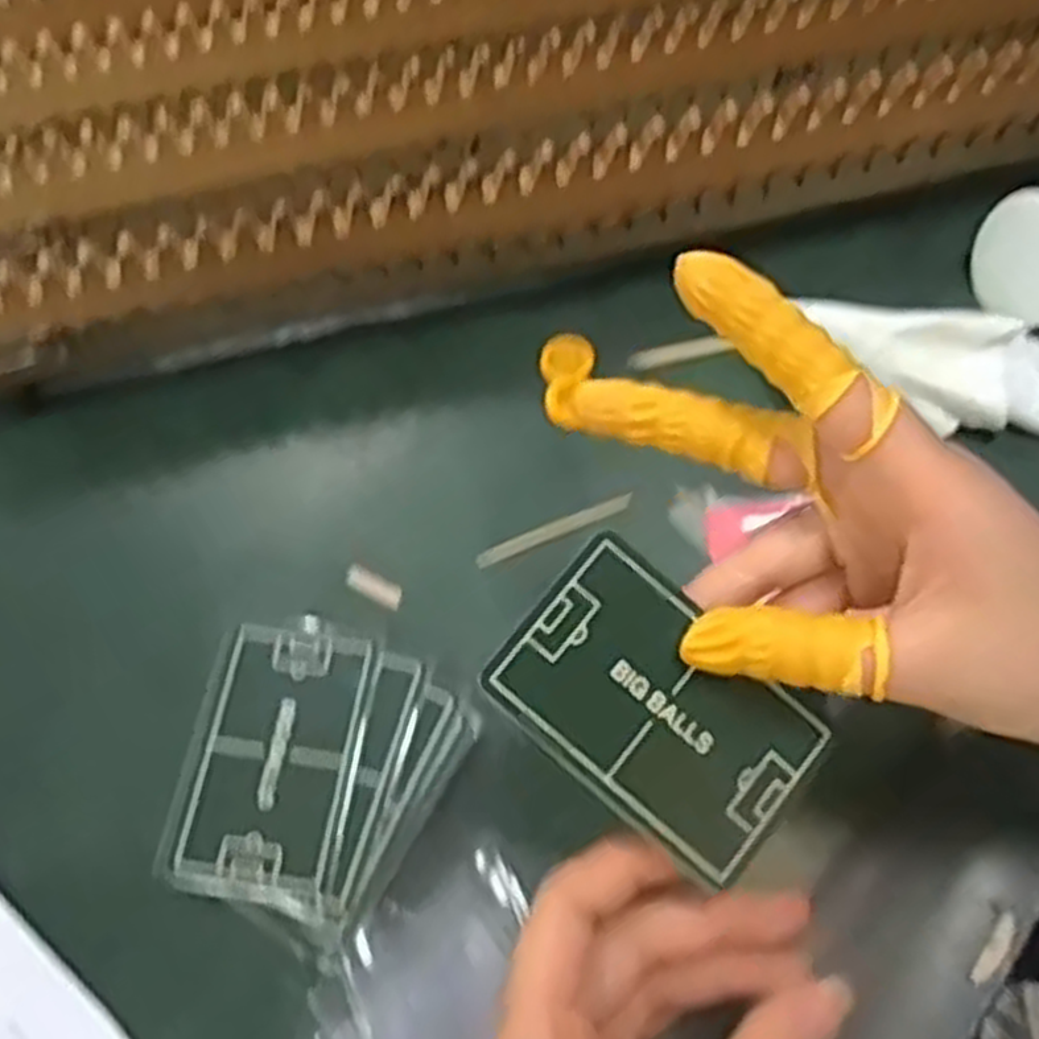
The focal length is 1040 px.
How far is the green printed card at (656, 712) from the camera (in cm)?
27.2
